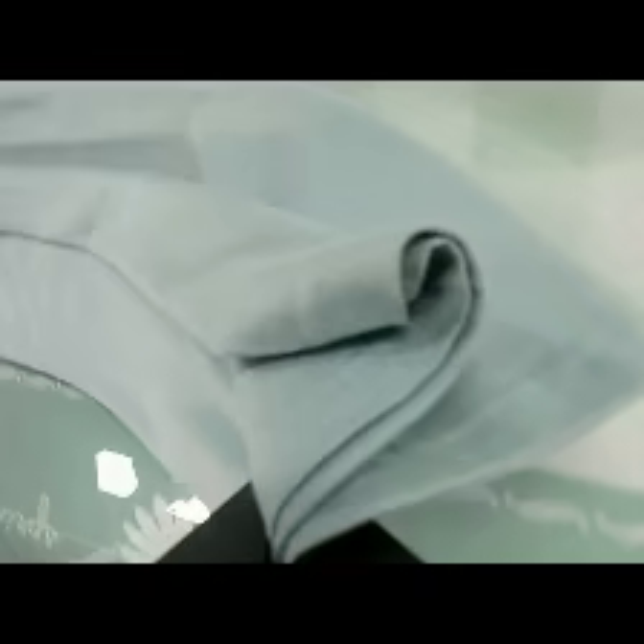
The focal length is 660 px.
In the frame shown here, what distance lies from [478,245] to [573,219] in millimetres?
33

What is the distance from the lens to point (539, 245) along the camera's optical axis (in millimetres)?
242

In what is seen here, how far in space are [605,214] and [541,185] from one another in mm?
24

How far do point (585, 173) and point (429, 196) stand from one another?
2.12 inches

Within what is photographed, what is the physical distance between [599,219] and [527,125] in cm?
4.2

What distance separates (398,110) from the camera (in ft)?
0.84

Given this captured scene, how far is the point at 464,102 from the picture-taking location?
0.25 m

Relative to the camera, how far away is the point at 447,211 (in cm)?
25.1

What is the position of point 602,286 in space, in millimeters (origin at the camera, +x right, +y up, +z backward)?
(115, 26, -235)

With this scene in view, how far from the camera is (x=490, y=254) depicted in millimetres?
246

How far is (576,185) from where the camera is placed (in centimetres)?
23.3

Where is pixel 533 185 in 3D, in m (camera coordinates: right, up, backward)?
(0.092, 0.063, -0.240)

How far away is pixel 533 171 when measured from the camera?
0.782 feet

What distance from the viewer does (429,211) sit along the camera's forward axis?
0.25m

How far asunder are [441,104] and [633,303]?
0.10 m

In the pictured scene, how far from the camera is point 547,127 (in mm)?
232

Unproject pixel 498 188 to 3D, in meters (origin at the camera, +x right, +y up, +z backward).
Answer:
(0.082, 0.063, -0.247)
